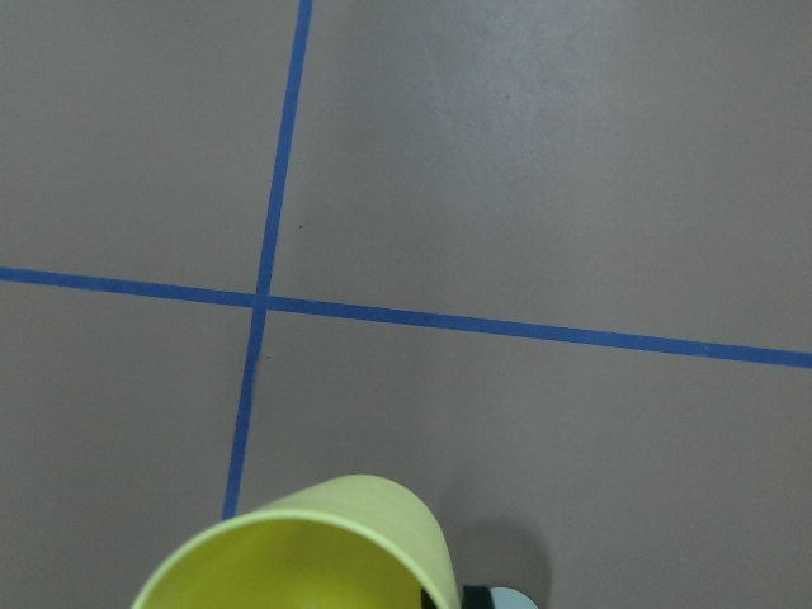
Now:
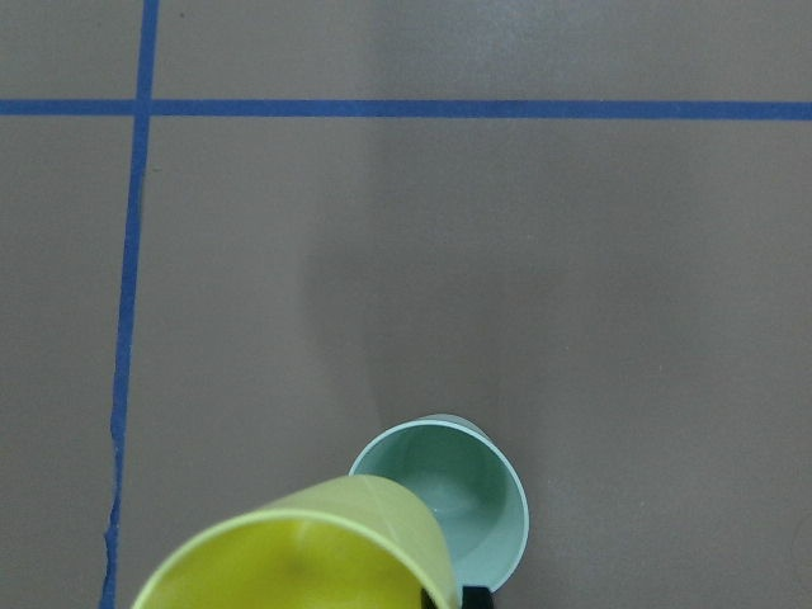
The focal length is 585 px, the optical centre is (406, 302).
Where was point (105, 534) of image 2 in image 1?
out of view
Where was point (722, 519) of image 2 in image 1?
out of view
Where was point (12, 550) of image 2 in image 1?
out of view
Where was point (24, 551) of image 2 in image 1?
out of view
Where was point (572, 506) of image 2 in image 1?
out of view
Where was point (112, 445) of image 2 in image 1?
hidden
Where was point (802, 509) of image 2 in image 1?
out of view
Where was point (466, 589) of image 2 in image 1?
on the gripper
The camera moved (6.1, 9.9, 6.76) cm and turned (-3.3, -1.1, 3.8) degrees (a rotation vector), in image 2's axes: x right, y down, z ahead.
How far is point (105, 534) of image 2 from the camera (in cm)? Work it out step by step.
In image 1: out of view, so can't triangulate
Estimated depth ≈ 34.2 cm
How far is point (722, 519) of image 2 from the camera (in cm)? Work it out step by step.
In image 1: out of view, so can't triangulate
Estimated depth ≈ 30.6 cm
